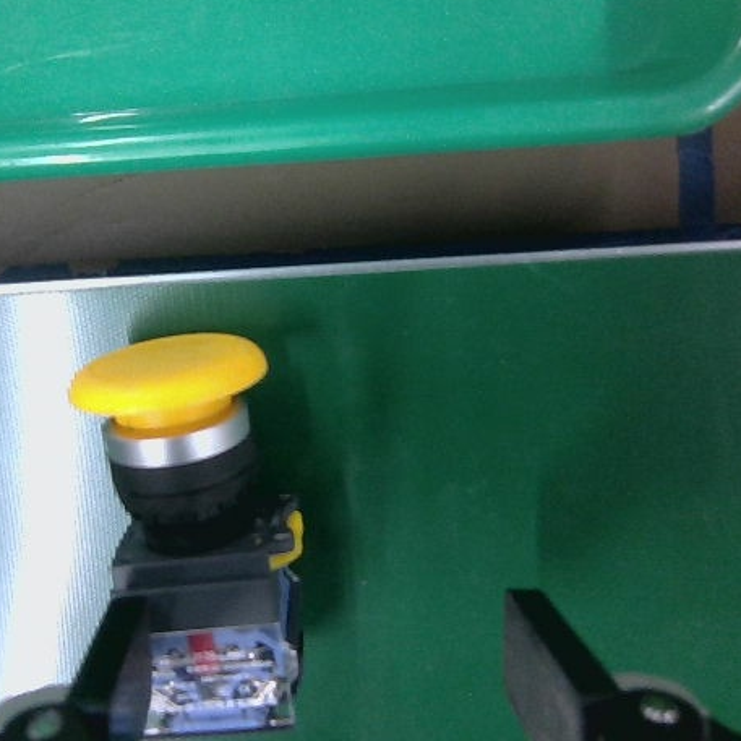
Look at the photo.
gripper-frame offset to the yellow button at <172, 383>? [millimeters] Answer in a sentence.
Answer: The gripper-frame move from the fingertips to the yellow button at <172, 383> is 30mm to the left, 53mm up and 9mm back.
